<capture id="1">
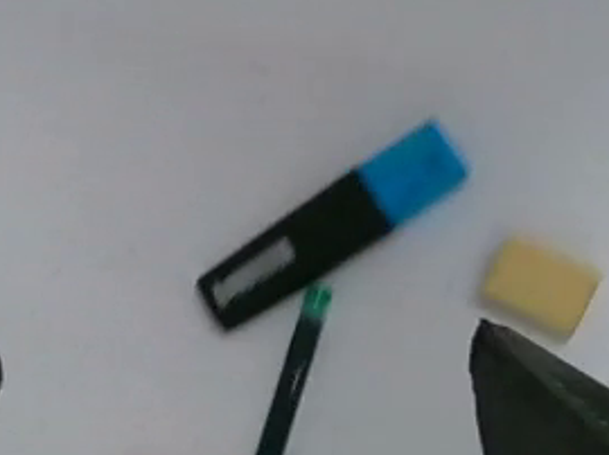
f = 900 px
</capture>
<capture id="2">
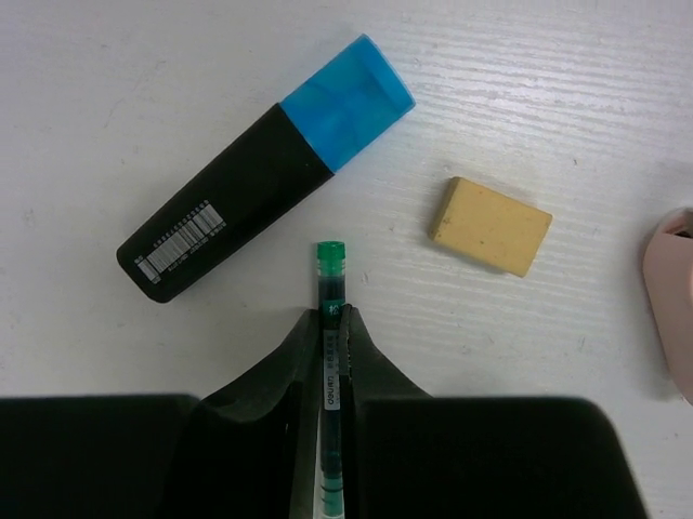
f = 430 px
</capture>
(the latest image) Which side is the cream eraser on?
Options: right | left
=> right
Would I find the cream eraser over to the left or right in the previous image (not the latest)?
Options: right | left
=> right
